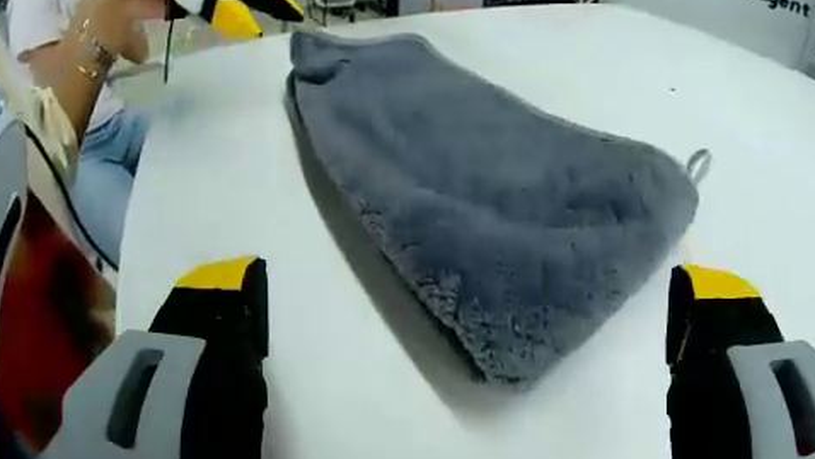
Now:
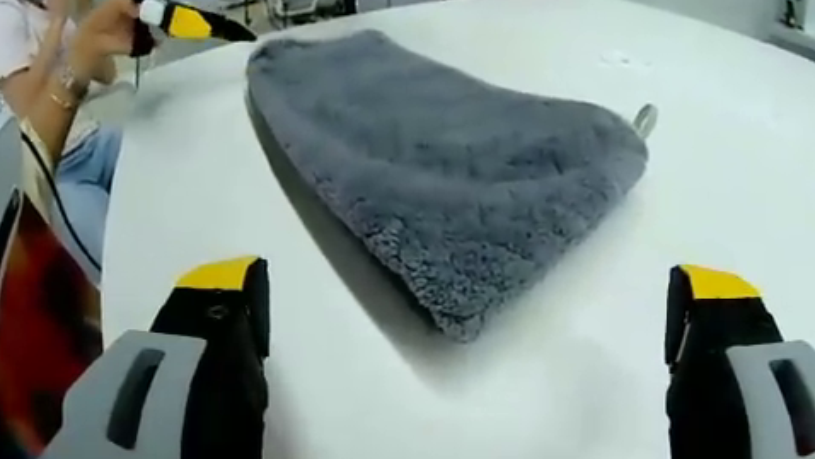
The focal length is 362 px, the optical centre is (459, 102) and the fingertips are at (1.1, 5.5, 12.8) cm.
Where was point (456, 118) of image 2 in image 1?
[510, 152]
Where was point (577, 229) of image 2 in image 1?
[633, 287]
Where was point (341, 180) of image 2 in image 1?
[390, 213]
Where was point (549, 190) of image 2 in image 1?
[611, 245]
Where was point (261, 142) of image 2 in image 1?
[299, 156]
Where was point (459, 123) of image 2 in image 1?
[514, 158]
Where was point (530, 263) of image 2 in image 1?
[588, 326]
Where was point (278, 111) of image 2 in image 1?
[321, 124]
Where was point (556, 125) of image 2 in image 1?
[614, 167]
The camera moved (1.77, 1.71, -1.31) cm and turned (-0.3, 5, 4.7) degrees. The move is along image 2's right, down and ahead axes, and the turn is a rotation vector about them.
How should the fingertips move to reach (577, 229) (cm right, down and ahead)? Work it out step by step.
Match in image 1: (633, 287)
Lens distortion: too large to triangulate
Depth by eye ≈ 14.9 cm
Right of the camera ≈ 5.3 cm
Down from the camera ≈ 5.7 cm
From the fingertips = (right, down, depth) - fingertips = (5.3, 5.7, 14.9) - (1.1, 5.5, 12.8) = (4.2, 0.2, 2.1) cm
Between the fingers? no
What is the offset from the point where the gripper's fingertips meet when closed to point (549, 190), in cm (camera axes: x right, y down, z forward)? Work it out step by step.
Match in image 1: (611, 245)
Lens distortion: too large to triangulate
Depth by eye ≈ 16.0 cm
Right of the camera ≈ 4.2 cm
Down from the camera ≈ 4.0 cm
From the fingertips = (right, down, depth) - fingertips = (4.2, 4.0, 16.0) - (1.1, 5.5, 12.8) = (3.1, -1.5, 3.2) cm
Between the fingers? no
